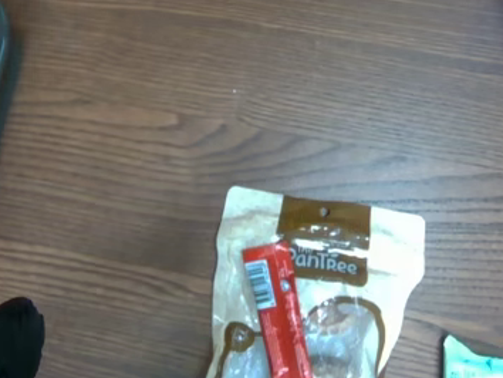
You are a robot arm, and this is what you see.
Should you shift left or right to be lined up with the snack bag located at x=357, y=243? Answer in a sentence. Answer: To reach the snack bag located at x=357, y=243, the hand has to go right.
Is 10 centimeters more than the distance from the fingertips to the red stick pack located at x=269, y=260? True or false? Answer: false
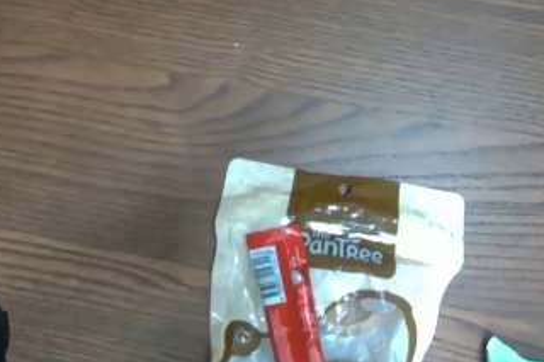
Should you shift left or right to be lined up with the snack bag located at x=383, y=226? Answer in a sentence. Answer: To reach the snack bag located at x=383, y=226, the hand has to go right.
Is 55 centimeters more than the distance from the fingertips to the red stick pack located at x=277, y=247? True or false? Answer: true
